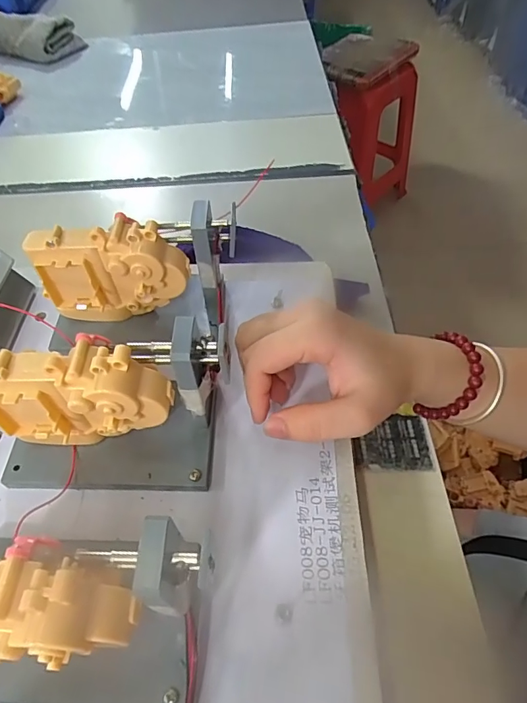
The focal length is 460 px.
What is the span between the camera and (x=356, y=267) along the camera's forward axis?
456 mm

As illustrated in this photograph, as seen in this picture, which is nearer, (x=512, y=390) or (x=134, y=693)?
(x=134, y=693)

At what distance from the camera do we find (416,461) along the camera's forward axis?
0.342 m

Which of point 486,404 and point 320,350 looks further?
point 486,404

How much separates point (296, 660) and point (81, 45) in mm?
1040

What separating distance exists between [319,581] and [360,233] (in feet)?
1.158

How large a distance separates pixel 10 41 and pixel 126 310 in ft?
2.720

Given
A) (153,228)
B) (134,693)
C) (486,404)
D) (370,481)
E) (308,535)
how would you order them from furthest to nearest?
(370,481) → (486,404) → (153,228) → (308,535) → (134,693)

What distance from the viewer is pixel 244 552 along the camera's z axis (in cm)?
24.1

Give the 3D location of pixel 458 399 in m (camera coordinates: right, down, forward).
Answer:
(0.124, 0.031, 0.300)

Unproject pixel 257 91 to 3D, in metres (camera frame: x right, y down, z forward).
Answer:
(-0.010, -0.406, 0.713)

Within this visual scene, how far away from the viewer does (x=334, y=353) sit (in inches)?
9.79

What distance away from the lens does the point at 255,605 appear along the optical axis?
227 mm

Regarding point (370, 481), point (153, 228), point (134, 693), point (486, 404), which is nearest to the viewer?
point (134, 693)

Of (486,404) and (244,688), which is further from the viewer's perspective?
(486,404)

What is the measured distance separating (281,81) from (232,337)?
1.882 feet

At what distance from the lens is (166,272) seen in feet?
0.925

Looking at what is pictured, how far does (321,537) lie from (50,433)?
0.158 meters

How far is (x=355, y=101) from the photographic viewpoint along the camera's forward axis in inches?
53.22

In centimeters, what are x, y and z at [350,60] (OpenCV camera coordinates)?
(26.5, -90.1, 142.7)

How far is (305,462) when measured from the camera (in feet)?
0.889

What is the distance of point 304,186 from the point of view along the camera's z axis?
0.546 meters

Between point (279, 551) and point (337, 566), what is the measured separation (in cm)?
3.0
